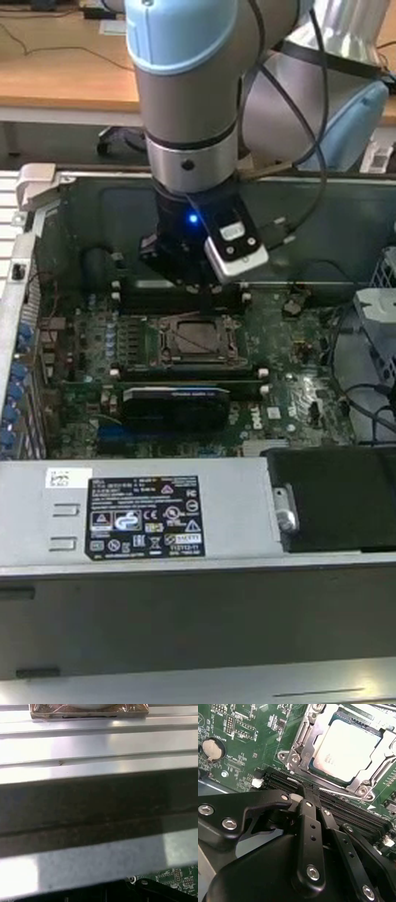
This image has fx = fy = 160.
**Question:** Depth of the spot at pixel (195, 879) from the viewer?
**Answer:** about 19.1cm

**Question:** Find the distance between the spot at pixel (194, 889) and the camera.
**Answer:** about 18.9cm

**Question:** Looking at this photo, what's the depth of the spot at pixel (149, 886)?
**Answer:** about 10.4cm

